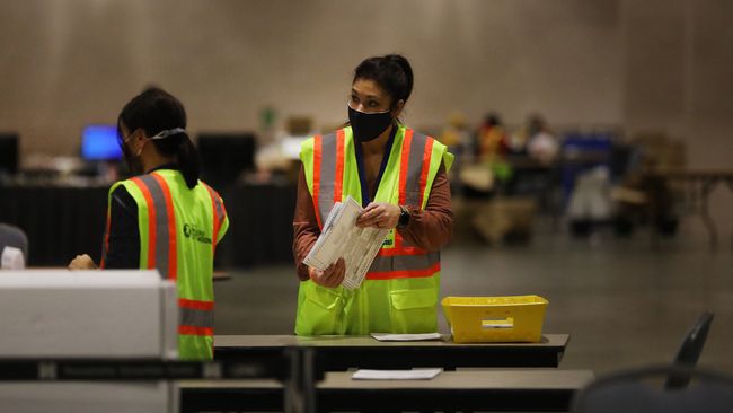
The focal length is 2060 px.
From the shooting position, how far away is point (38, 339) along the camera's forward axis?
3.81 m

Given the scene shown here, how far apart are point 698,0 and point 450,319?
24508 millimetres

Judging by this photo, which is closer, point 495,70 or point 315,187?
point 315,187

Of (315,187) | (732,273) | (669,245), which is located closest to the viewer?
(315,187)

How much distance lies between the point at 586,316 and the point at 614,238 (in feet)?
45.5

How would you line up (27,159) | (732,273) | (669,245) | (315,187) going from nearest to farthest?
(315,187), (732,273), (669,245), (27,159)

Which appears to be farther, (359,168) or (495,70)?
(495,70)

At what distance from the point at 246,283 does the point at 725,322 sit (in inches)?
210

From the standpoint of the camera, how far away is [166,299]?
382cm

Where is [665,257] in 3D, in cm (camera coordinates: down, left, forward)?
(56, -329, 2256)

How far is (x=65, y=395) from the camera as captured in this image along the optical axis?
3.79m

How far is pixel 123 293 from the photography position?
3.81 meters

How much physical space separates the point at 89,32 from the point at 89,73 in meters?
0.76

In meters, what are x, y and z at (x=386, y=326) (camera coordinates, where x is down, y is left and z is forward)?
(0.35, -0.06, 5.97)

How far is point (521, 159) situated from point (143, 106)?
85.4ft

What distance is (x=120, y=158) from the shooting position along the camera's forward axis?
23.7 meters

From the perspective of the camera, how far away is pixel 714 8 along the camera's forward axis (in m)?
29.2

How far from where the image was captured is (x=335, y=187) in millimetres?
5910

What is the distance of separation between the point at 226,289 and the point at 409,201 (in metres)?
11.3

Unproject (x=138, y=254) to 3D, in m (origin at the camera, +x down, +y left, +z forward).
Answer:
(0.12, 0.55, 4.97)

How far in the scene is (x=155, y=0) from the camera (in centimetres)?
3679

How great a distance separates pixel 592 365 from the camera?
10663 millimetres

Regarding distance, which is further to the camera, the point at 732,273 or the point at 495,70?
the point at 495,70
